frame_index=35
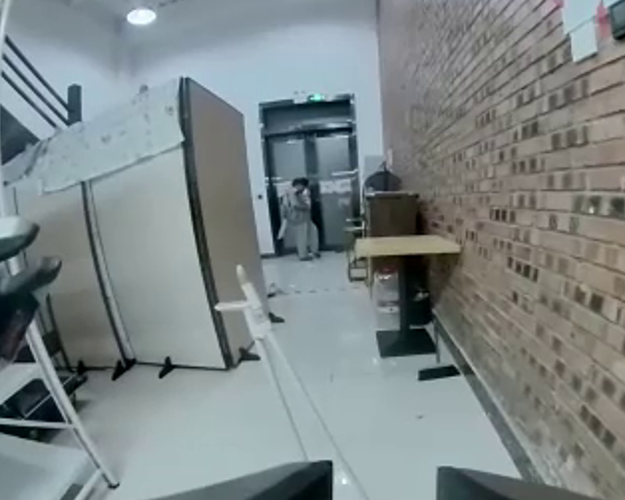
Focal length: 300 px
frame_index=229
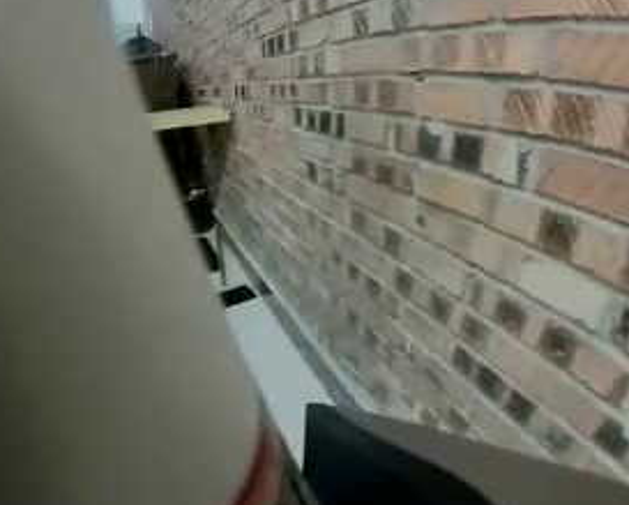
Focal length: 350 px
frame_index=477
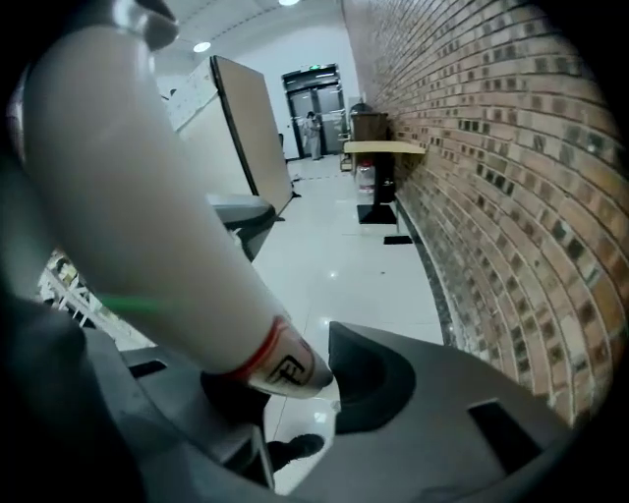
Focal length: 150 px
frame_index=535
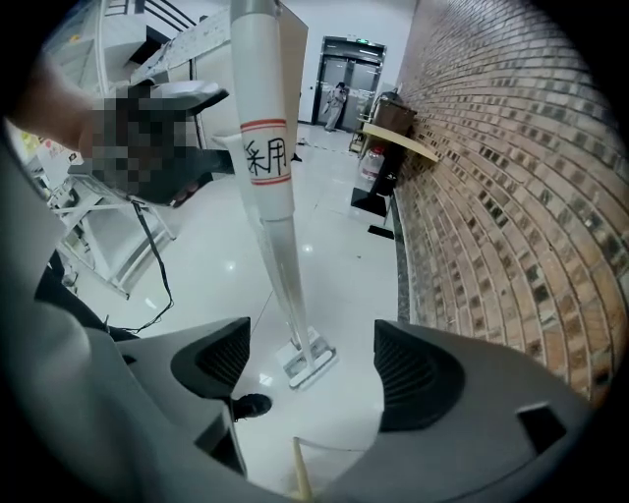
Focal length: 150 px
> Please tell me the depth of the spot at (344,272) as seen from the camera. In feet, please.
3.1
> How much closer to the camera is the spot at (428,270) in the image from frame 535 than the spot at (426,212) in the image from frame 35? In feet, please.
5.5
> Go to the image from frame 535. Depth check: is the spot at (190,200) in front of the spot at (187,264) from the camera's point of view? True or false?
false
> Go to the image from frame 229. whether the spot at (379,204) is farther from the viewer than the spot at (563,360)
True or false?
true
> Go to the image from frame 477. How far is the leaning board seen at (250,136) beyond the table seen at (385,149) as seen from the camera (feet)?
0.9
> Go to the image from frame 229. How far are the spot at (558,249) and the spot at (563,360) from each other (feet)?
0.4
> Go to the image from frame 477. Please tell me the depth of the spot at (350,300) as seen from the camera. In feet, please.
2.8
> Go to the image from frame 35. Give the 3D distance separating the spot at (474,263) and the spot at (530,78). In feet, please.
2.8
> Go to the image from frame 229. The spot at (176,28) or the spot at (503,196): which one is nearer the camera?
spot at (503,196)
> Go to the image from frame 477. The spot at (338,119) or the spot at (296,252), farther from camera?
spot at (338,119)
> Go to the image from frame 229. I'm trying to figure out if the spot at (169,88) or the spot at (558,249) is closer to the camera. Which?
spot at (558,249)
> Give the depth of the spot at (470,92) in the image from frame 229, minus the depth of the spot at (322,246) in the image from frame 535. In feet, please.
-2.2
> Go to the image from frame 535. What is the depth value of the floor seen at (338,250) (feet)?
3.4
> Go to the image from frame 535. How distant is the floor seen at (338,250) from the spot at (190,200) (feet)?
4.8
